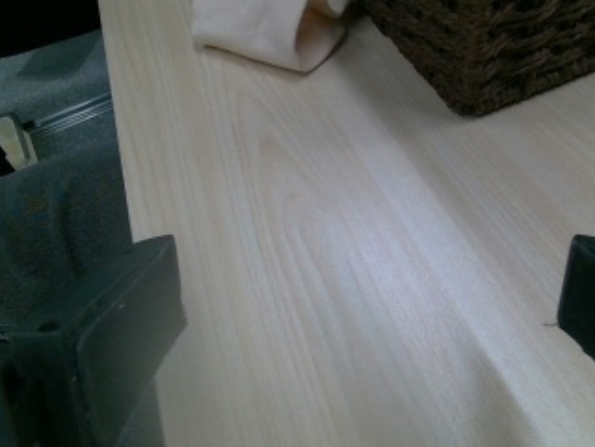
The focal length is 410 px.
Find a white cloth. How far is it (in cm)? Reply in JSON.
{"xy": [285, 32], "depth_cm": 21.8}
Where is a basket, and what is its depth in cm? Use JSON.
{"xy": [495, 51], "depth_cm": 16.2}
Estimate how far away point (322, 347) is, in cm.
14.1
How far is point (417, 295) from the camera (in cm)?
14.7
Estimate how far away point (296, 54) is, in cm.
22.0
